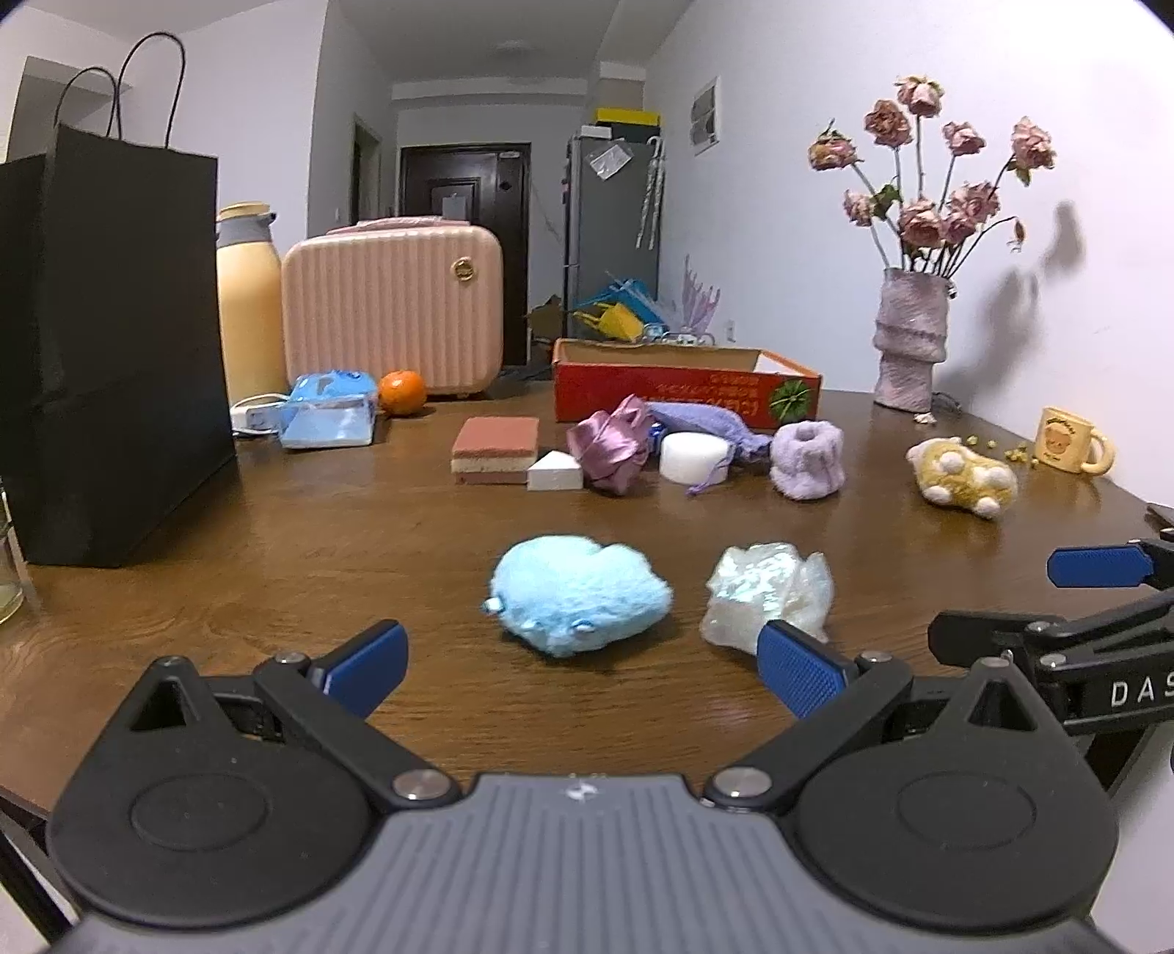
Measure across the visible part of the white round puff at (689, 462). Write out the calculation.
Actual span ≈ 6.2 cm
Edge pixels: (659, 459), (729, 466)
Span in pixels = √((729 − 659)² + (466 − 459)²) = 70 px
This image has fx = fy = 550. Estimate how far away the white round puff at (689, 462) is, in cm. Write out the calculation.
Depth = focal length × actual span / span in pixels = 550 × 6.2 / 70 = 48.7 cm
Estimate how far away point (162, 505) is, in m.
0.365
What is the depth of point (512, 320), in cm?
485.6
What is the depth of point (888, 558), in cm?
35.1
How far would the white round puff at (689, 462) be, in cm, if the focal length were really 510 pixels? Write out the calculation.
Depth = focal length × actual span / span in pixels = 510 × 6.2 / 70 = 45.2 cm
